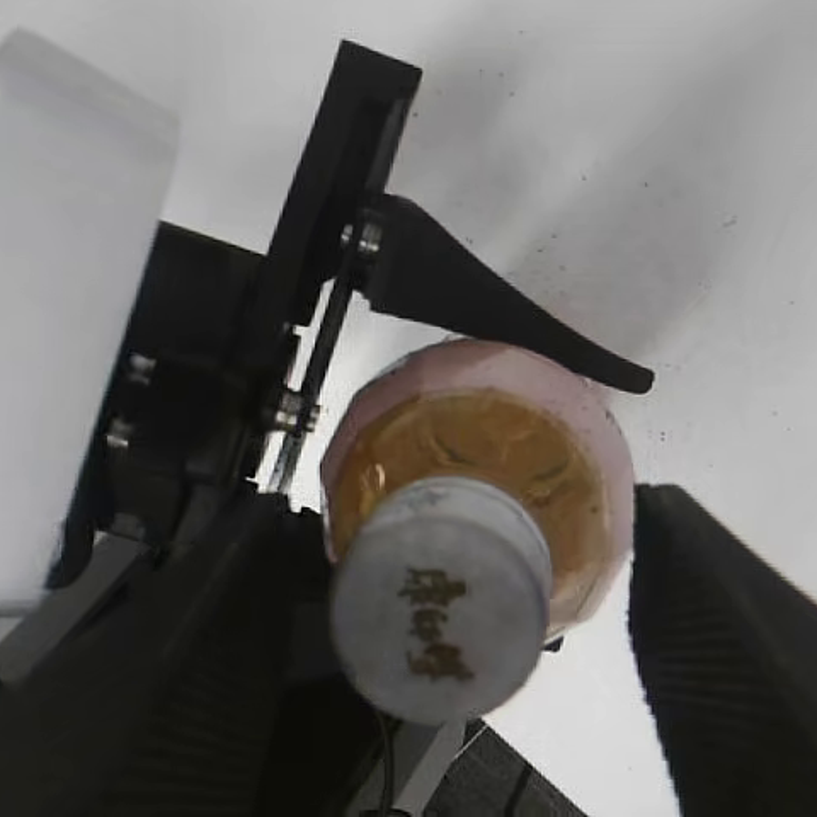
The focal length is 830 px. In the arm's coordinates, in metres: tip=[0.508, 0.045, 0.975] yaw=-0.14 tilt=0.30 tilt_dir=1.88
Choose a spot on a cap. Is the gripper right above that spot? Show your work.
Cap: pixel (438, 622)
Where the gripper would land: (464, 552)
Gap right in the picture: about -0.002 m
Gap up in the picture: about -0.005 m
Picture right, in the arm's axes = (cos(yaw), sin(yaw)) = (cos(-0.14), sin(-0.14)) = (0.990, -0.140)
Picture up, in the arm's axes = (-sin(yaw), cos(yaw)) = (0.140, 0.990)
Move = gap right * picture right + gap up * picture up = -0.002 * (0.990, -0.140) + (-0.005) * (0.140, 0.990) = (-0.003, -0.005) m
New position = tip + move = (0.508, 0.045) + (-0.003, -0.005) = (0.505, 0.040) m
Distance to move = sqrt((-0.003)^2 + (-0.005)^2) = 0.006 m
Lined up (within 0.02 m)? 0.006 < 0.02, so yes
